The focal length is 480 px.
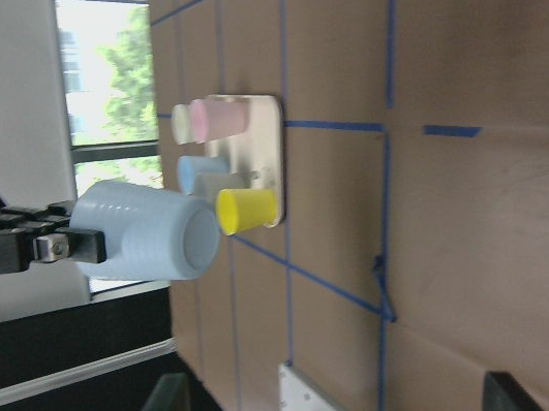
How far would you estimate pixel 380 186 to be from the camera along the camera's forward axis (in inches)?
22.21

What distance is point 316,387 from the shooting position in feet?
2.493

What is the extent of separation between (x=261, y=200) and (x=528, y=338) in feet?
1.443

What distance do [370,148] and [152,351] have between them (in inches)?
52.30

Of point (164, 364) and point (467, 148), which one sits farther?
point (164, 364)

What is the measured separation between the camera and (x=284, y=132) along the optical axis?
72.7 cm

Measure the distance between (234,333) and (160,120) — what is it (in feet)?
1.788

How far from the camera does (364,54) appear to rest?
55.3 centimetres

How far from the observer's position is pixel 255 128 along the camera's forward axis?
79.1cm

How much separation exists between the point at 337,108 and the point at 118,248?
1.199ft

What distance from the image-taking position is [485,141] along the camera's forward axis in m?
0.436

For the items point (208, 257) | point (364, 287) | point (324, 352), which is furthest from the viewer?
point (324, 352)

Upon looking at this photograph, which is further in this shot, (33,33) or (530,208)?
(33,33)

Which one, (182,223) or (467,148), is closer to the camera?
(182,223)

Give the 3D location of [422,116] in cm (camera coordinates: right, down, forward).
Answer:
(15.5, -9.4, 49.4)

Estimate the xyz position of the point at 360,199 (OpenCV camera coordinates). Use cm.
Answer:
(10.9, -0.7, 60.0)

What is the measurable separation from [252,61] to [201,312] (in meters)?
0.645

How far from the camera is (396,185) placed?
1.777 feet

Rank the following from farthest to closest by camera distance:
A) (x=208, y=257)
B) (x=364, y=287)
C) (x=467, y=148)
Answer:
(x=364, y=287) > (x=467, y=148) > (x=208, y=257)

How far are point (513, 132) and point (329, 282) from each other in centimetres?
35.6

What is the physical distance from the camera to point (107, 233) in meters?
0.338

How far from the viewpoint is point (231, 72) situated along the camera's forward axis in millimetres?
840

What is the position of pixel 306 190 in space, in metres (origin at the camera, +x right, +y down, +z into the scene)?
(0.047, -0.022, 0.701)
